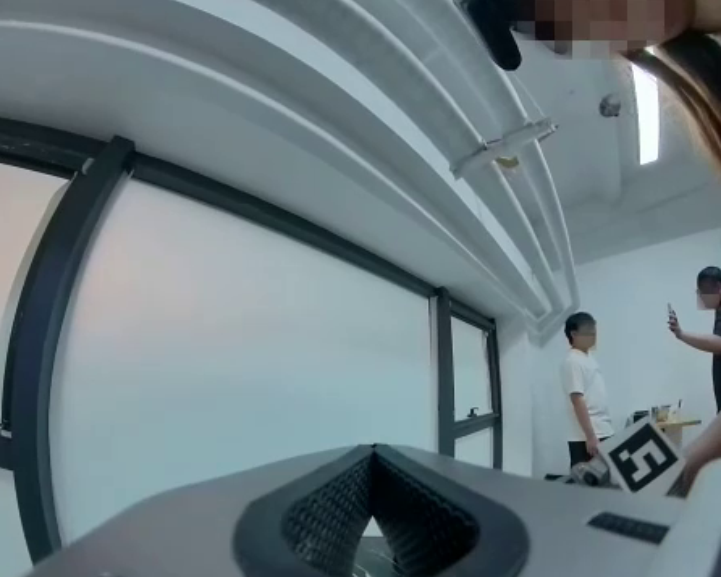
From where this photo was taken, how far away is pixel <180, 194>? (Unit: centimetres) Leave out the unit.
73.1
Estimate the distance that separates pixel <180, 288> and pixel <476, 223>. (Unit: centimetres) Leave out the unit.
137.9
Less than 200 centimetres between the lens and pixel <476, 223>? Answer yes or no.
Yes
